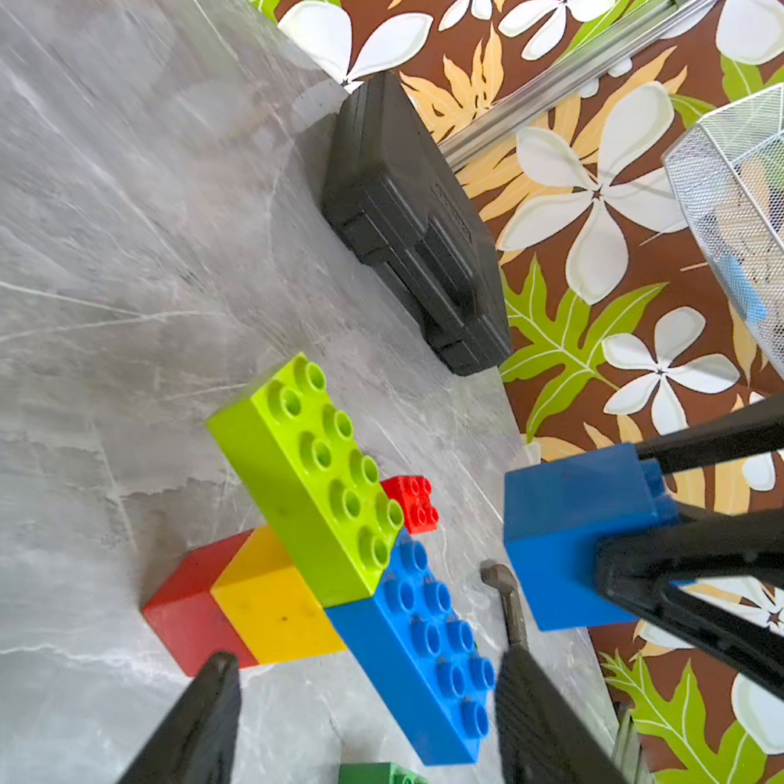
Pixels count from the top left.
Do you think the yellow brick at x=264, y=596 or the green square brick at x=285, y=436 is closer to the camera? the green square brick
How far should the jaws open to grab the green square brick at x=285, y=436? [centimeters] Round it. about 3 cm
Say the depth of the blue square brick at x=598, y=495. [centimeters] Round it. about 14 cm
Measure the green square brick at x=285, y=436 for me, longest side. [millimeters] about 64 mm
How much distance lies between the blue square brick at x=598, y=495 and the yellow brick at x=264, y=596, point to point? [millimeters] about 102 mm
